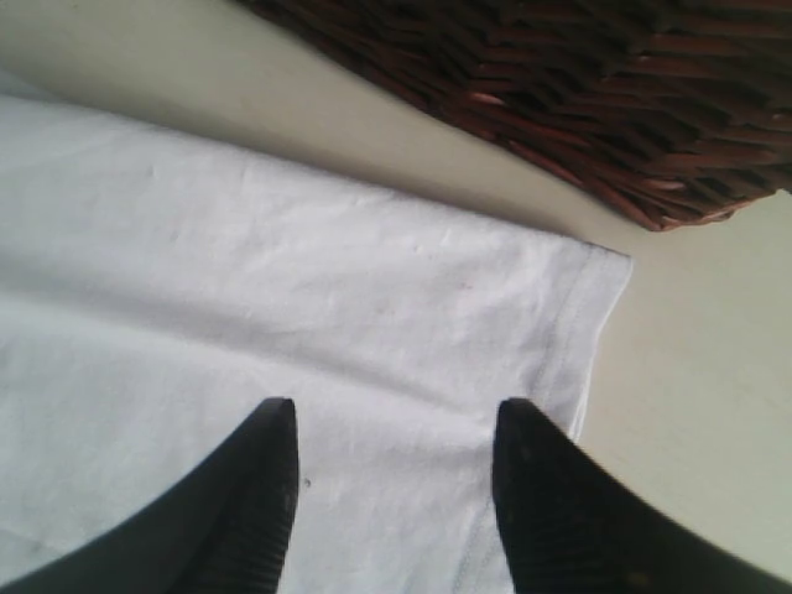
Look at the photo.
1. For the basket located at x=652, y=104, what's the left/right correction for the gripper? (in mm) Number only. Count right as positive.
84
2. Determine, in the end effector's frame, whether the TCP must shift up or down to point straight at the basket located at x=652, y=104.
up
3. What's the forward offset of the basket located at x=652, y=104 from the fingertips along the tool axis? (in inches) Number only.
3.9
